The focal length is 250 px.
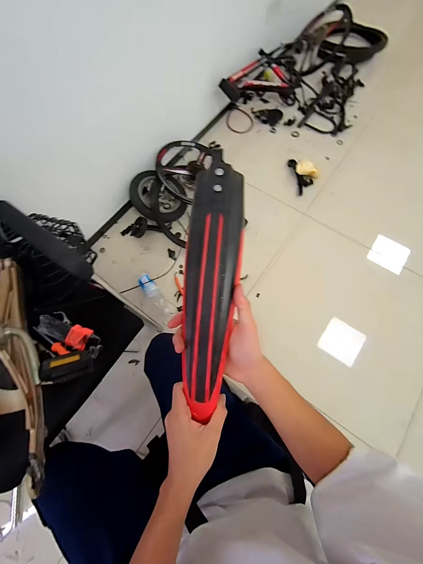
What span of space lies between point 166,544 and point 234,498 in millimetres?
188

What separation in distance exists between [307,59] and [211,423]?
2220 millimetres

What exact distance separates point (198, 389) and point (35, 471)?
301 mm

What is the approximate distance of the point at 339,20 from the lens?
1.542 meters

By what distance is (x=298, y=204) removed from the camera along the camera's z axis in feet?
4.531

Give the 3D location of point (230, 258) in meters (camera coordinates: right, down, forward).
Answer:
(0.025, -0.032, 0.338)

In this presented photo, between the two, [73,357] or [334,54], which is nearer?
[73,357]

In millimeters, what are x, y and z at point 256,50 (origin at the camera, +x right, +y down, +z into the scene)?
(263, -1354, 1476)

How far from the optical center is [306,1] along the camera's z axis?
1633mm

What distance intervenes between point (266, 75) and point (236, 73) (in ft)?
1.408

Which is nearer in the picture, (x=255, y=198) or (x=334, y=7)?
(x=255, y=198)

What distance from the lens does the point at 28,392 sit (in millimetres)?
453

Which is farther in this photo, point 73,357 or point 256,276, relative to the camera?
point 256,276

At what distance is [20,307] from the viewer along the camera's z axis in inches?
22.88

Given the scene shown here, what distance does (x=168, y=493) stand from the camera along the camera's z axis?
324 mm

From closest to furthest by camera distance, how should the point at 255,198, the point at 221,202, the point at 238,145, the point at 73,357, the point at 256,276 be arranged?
the point at 221,202
the point at 73,357
the point at 256,276
the point at 255,198
the point at 238,145

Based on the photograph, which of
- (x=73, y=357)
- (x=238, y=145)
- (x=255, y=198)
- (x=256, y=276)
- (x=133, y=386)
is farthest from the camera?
(x=238, y=145)

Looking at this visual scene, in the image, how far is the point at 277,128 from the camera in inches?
61.42

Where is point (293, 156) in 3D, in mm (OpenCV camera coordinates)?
(473, -723, 1452)

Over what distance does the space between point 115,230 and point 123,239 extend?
77 millimetres

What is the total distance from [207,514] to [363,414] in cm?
90.7

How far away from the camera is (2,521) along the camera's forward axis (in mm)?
873

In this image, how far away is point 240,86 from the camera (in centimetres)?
136.3
